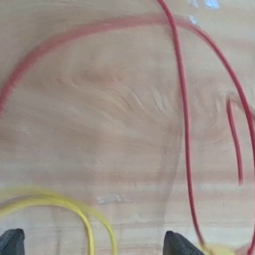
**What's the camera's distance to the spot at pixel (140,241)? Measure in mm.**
239 millimeters from the camera.

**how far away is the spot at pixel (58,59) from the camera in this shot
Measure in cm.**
19.2 centimeters from the camera.

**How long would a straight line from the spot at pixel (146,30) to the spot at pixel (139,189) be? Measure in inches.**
~2.8 inches

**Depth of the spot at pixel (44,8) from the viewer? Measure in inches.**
Approximately 7.3 inches.

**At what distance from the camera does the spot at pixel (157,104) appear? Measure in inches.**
It's about 9.0 inches away.

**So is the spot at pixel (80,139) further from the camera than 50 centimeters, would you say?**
No.

